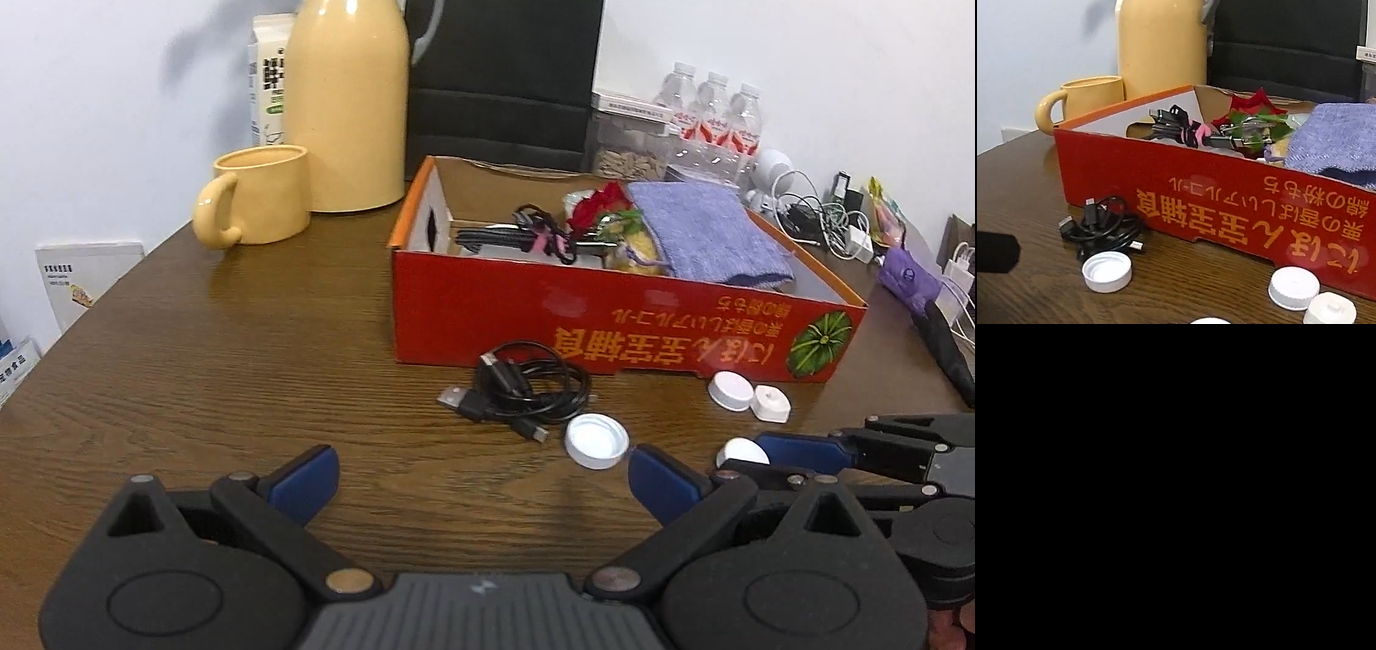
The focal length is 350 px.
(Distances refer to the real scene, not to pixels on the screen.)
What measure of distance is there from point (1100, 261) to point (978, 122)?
1484mm

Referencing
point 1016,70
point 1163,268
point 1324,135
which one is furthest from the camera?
point 1016,70

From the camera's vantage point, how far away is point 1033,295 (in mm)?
195

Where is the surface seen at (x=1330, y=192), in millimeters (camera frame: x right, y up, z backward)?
(80, -13, -170)

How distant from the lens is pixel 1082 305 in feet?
0.608

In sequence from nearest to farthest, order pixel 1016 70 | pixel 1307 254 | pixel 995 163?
pixel 1307 254 < pixel 995 163 < pixel 1016 70

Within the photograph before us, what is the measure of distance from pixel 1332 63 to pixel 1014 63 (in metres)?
1.051

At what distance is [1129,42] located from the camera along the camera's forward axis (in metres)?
0.523

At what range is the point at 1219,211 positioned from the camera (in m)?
0.216

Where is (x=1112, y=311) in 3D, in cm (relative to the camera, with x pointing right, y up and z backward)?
(-3.7, -8.1, -18.1)

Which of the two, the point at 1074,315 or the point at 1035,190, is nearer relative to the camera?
the point at 1074,315

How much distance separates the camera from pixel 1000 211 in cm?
30.6

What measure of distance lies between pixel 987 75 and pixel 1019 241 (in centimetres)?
127.3

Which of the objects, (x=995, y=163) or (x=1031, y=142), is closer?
(x=995, y=163)

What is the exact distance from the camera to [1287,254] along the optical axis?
19.9 cm

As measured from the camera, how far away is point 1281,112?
0.282m

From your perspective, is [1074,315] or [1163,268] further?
[1163,268]

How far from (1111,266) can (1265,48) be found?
47.9 centimetres

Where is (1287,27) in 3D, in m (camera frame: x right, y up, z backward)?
(0.172, 0.232, -0.535)

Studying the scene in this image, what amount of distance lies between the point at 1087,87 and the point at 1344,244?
412 millimetres

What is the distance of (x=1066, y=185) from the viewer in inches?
11.67

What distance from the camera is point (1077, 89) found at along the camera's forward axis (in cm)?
48.8

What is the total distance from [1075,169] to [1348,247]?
21.0cm
